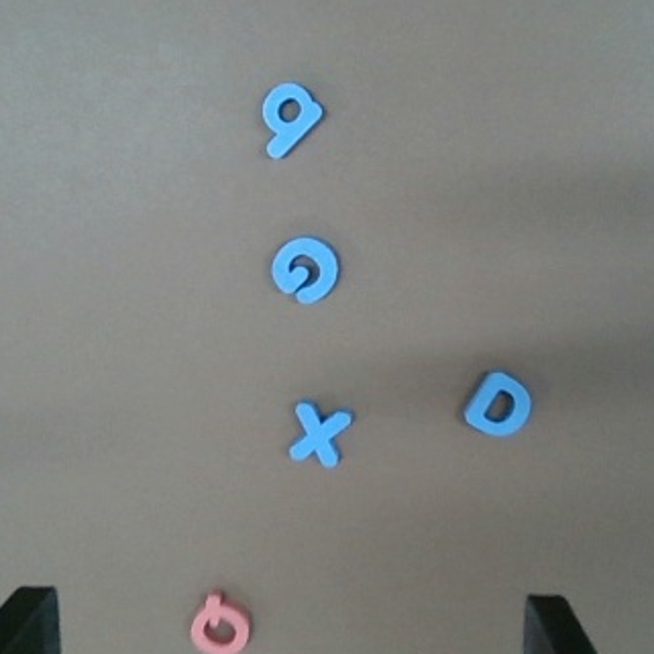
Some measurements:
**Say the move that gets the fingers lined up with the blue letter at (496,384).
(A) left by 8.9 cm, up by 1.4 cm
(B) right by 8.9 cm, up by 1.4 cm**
B

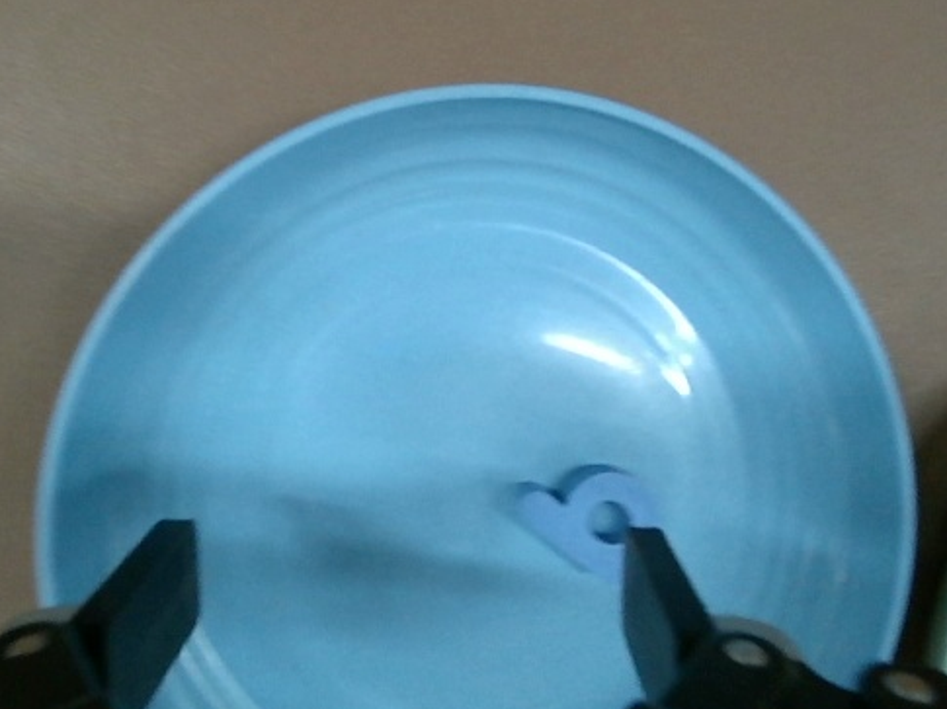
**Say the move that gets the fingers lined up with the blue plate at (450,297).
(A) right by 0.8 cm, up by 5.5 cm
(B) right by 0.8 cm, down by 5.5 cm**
A

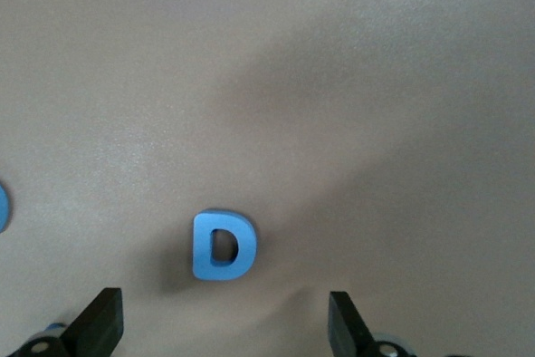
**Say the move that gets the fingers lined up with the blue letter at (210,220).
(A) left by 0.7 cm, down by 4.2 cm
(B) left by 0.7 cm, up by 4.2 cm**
B

